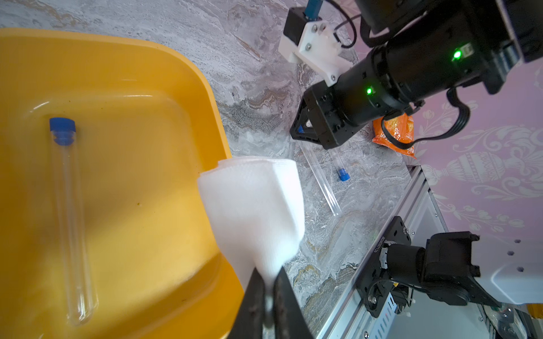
Query: Of the two objects the yellow tray at x=134, y=94 and the blue cap at x=344, y=175, which is at the smaller distance from the gripper's fingertips?
Result: The yellow tray
Query: Pretend the robot grabs the test tube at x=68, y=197 and brings it to the blue cap at x=344, y=175. Does the gripper carry it left or right in the frame?
Result: Right
Query: Would a robot that picked up the blue cap at x=344, y=175 and carried it to the test tube need to move it farther from the camera or closer to the camera?
Result: Closer
